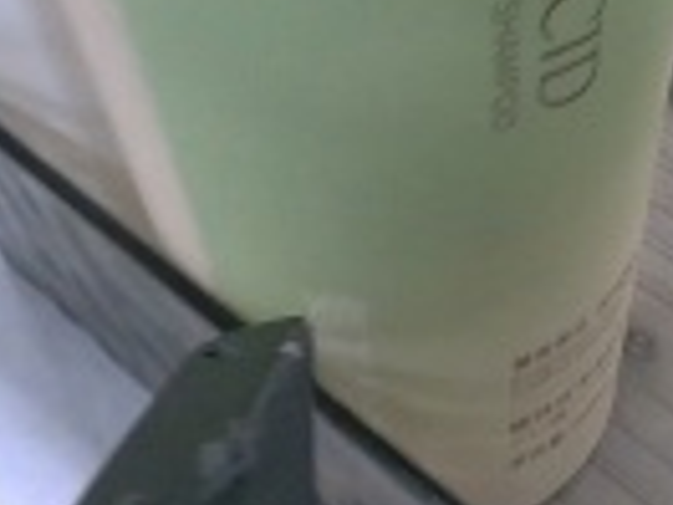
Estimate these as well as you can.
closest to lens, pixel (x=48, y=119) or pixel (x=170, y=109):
pixel (x=170, y=109)
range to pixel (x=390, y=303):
14.0 centimetres
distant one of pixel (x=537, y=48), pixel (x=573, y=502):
pixel (x=573, y=502)
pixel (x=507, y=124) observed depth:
11.8 centimetres
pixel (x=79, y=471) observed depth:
22.9 centimetres
